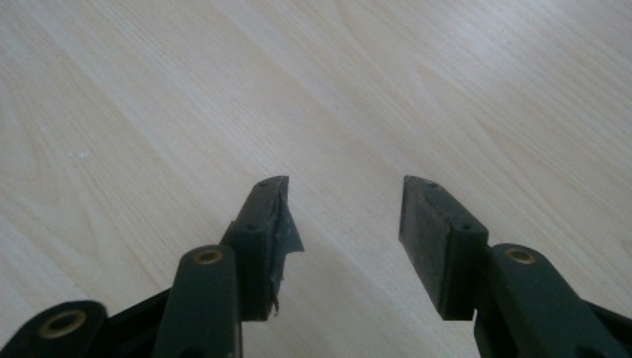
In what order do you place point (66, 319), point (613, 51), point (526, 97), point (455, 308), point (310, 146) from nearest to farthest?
point (66, 319), point (455, 308), point (310, 146), point (526, 97), point (613, 51)

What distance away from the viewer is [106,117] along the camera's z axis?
0.16 meters

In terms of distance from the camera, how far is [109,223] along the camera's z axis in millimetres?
144

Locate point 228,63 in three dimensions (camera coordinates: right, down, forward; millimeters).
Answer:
(-48, -64, 178)

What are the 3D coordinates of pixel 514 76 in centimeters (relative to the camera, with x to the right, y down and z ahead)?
(12.7, -6.5, 20.5)

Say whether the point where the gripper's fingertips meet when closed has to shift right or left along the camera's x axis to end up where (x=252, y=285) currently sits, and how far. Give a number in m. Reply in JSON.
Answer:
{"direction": "left", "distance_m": 0.023}

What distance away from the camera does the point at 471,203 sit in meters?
0.17

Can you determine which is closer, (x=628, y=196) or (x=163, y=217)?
(x=163, y=217)

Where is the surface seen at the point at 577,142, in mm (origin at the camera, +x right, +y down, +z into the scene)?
(159, -22, 195)

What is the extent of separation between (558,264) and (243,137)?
177 millimetres

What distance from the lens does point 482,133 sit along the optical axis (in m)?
0.19

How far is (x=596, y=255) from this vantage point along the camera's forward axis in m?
0.17

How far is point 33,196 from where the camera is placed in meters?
0.14

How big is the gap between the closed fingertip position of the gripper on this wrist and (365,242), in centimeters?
5.4

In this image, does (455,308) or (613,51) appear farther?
(613,51)

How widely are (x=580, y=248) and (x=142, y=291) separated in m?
0.22

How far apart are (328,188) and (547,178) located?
12.8cm

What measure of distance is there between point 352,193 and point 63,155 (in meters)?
0.14

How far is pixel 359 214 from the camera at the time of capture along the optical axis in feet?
0.53

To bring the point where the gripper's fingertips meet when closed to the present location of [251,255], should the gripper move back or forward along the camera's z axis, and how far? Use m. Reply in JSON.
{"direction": "back", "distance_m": 0.039}

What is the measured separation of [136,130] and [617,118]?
0.937 feet

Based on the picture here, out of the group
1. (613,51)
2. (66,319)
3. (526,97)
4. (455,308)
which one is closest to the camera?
(66,319)

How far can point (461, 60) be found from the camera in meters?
0.20

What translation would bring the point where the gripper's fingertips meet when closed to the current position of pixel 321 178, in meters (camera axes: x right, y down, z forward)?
(-0.006, -0.007, 0.053)

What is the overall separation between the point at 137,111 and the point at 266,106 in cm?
6.4

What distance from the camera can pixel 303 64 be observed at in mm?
185

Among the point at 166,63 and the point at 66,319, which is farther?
the point at 166,63
